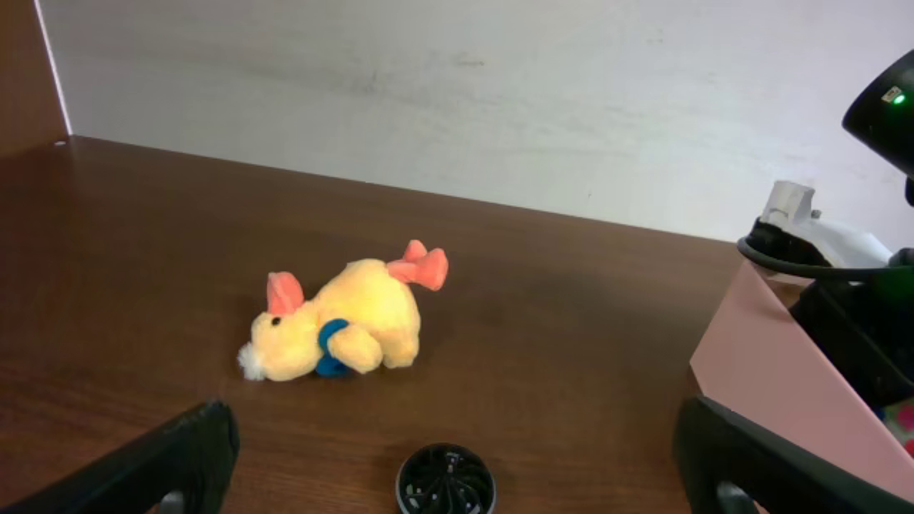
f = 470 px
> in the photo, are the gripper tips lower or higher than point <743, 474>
higher
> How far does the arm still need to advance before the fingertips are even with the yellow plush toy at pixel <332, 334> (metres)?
0.177 m
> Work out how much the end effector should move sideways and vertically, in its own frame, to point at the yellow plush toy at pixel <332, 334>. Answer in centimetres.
8.2 cm to the left, 10.4 cm down
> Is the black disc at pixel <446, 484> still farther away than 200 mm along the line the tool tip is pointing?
no
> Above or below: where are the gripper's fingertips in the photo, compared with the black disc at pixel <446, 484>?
above
